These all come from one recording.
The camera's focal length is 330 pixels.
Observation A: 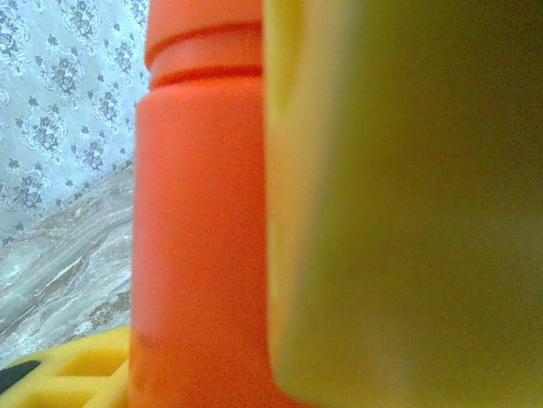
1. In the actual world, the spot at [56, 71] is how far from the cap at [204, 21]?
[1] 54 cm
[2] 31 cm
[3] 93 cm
1
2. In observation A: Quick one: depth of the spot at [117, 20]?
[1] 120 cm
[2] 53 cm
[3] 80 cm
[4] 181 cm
2
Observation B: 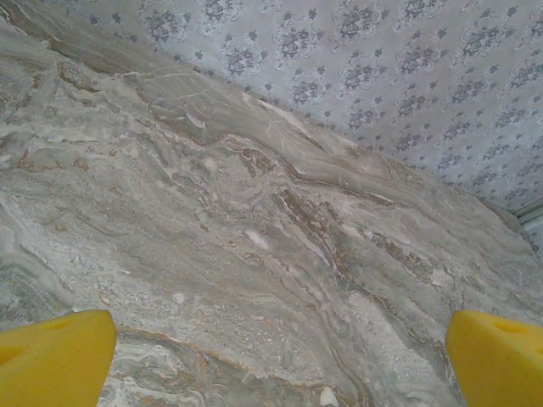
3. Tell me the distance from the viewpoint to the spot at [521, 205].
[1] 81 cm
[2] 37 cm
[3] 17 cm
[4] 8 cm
1
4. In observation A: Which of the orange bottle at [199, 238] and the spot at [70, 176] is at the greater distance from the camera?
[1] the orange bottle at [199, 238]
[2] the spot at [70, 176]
2
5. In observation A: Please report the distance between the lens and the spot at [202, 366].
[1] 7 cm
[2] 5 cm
2
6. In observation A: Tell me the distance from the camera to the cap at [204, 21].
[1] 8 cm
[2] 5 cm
2
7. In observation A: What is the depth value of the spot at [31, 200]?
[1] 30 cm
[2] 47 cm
2
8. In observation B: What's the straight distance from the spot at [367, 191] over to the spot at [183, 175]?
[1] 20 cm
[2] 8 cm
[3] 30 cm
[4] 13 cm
3
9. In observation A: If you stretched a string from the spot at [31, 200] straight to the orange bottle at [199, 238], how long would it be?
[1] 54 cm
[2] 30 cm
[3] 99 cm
1
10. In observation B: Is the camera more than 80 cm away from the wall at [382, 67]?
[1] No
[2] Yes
1
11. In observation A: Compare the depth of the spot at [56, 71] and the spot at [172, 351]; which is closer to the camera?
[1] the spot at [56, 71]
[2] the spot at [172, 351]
2
